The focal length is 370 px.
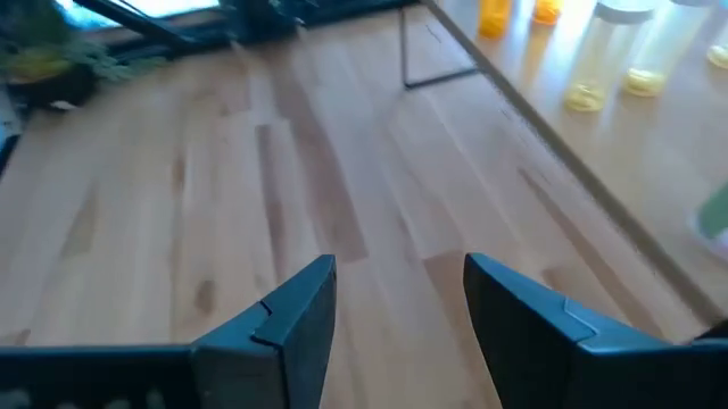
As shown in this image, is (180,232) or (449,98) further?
(449,98)

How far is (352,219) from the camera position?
1.203 feet

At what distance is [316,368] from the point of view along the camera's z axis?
0.265 feet

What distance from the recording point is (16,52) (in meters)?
0.477

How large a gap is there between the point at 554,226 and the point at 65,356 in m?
0.368

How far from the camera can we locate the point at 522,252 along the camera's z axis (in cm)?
32.9

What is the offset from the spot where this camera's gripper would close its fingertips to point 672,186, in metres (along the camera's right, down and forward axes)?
(0.141, -0.027, 0.074)

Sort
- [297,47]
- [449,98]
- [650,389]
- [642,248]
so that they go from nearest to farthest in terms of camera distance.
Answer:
[650,389] < [642,248] < [449,98] < [297,47]

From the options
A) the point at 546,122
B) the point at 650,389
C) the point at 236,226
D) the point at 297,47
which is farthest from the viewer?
the point at 297,47

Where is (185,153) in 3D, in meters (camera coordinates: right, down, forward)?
(-0.227, -0.062, 0.448)

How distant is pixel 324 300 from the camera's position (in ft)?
0.278

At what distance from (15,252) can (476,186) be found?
1.574 ft

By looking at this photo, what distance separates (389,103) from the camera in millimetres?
474

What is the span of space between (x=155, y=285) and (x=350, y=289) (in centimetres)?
18.4

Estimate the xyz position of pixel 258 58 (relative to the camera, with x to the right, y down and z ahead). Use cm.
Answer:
(-17.4, -22.7, 56.7)

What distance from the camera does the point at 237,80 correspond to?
0.535 metres

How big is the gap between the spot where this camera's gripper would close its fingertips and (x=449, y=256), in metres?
0.234

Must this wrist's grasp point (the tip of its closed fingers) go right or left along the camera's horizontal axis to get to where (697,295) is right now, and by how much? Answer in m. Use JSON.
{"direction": "right", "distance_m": 0.126}

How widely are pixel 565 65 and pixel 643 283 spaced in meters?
0.193

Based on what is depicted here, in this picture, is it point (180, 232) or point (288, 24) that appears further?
point (288, 24)

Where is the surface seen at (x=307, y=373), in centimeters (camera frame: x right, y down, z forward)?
(-1.3, 3.4, 7.3)

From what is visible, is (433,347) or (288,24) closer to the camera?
(433,347)

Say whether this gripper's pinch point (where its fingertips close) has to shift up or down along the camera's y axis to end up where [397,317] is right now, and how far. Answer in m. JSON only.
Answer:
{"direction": "down", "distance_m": 0.074}

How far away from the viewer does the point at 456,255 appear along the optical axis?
0.333m

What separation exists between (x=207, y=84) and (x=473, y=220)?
0.429m

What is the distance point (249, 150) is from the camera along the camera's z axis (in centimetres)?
44.2

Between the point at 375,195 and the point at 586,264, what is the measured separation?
0.203 metres
